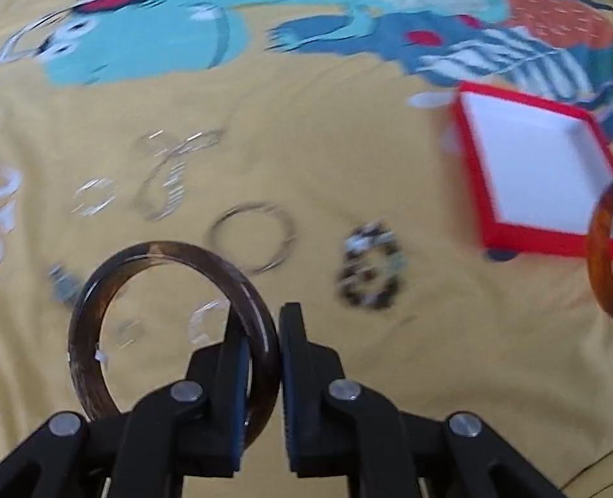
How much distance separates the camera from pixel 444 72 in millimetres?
460

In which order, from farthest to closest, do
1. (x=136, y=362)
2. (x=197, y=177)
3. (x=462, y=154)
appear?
(x=462, y=154) > (x=197, y=177) > (x=136, y=362)

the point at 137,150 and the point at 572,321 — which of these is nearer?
the point at 572,321

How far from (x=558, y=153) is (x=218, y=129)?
40.0 cm

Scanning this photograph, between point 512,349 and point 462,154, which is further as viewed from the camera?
point 462,154

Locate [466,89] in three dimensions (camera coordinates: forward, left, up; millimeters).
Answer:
(403, -189, 178)

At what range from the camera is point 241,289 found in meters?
0.11

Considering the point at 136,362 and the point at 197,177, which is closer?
the point at 136,362

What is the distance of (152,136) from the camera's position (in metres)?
0.38

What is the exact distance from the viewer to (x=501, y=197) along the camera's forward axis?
358 mm

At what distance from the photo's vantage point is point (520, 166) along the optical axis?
38.3cm

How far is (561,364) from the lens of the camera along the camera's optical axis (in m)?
0.26

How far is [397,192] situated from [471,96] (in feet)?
0.57

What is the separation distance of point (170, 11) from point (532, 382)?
71.0cm

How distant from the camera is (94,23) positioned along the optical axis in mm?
536

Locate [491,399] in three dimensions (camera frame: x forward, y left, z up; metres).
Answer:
(0.250, -0.135, -0.110)

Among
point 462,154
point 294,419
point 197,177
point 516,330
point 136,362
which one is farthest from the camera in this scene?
point 462,154

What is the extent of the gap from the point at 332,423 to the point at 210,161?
1.076 ft

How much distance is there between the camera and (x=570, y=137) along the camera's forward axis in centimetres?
41.1

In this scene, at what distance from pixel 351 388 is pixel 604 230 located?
0.474 feet

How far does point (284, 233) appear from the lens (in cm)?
32.5

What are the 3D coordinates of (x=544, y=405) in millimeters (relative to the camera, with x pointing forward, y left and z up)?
(245, -183, -122)

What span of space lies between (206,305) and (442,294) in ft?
0.59
